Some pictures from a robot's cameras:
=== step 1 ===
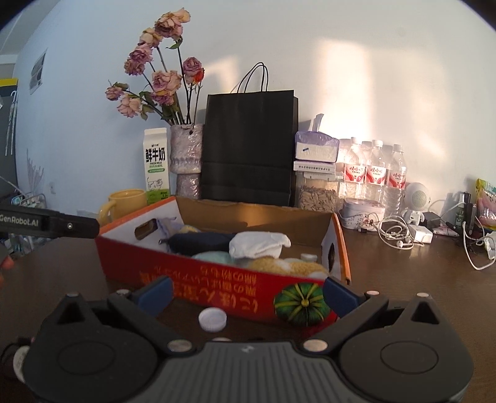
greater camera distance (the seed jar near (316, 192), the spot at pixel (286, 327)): The seed jar near (316, 192).
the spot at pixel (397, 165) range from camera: 0.519 m.
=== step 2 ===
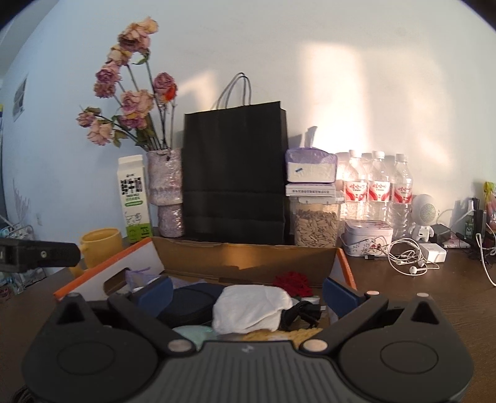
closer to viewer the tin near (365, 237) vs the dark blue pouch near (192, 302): The dark blue pouch.
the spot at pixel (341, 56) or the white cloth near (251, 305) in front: The white cloth near (251, 305).
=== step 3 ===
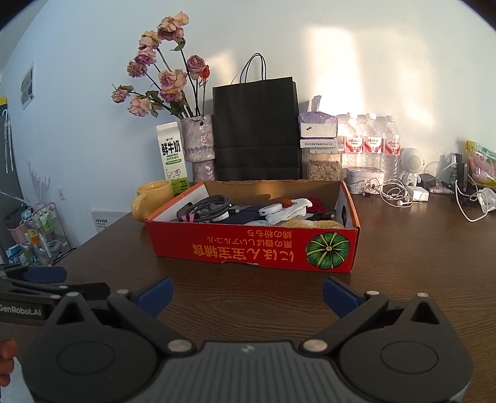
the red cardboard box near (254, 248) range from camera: 0.315 m.
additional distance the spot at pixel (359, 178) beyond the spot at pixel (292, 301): 0.302 m.
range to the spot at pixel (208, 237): 0.325 m.
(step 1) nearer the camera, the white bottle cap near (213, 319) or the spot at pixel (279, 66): The white bottle cap near (213, 319).
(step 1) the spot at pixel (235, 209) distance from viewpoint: 0.447 m.
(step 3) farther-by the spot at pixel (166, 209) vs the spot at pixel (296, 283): 0.117 m.
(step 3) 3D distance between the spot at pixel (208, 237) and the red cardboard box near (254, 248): 0.067 m.
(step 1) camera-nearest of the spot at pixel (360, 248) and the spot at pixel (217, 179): The spot at pixel (360, 248).
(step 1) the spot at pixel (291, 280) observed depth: 0.205 m.
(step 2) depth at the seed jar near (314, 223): 0.480 m.
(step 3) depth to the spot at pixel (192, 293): 0.293 m.
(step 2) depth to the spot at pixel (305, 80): 0.503 m.
